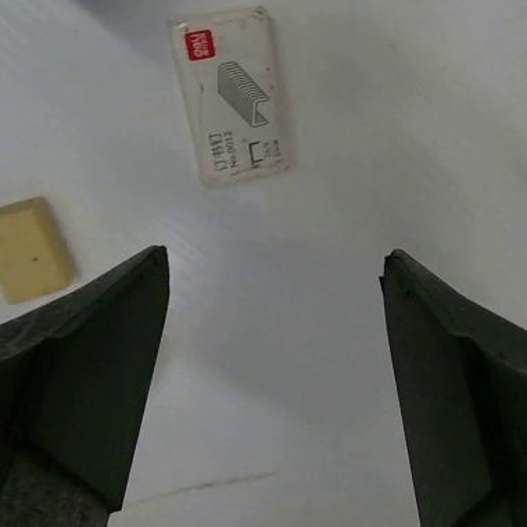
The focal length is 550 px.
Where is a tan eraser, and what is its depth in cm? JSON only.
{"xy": [20, 239], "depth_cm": 18.2}
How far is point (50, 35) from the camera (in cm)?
17.2
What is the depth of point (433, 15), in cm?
19.1
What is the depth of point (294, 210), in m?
0.209
